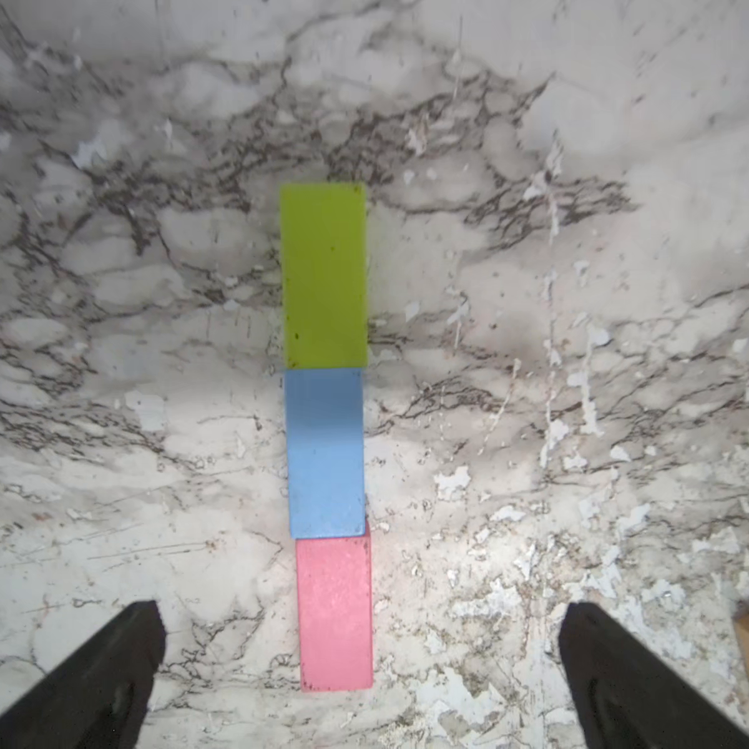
Starting from the current fingertip position, how should the arm move in the gripper frame to reach the pink block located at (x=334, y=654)? Give it in mm. No need to be exact. Digits only. Count left and up and forward as positive.
[9, -69, 36]
